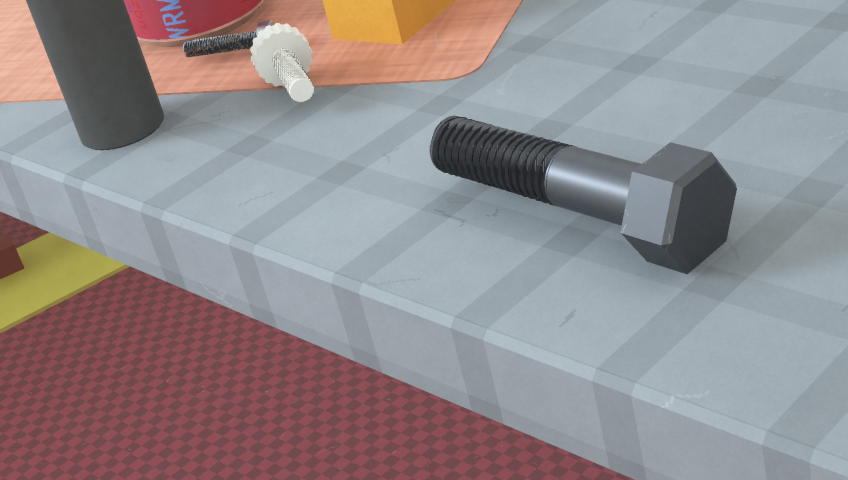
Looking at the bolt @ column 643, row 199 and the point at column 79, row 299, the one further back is the point at column 79, row 299.
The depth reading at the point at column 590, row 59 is 43.9 cm.
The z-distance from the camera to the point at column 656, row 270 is 33.6 cm.
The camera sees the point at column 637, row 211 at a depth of 32.7 cm.
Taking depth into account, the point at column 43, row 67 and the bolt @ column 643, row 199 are 28.8 cm apart.
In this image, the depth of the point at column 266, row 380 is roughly 186.7 cm.
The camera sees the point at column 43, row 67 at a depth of 53.4 cm.
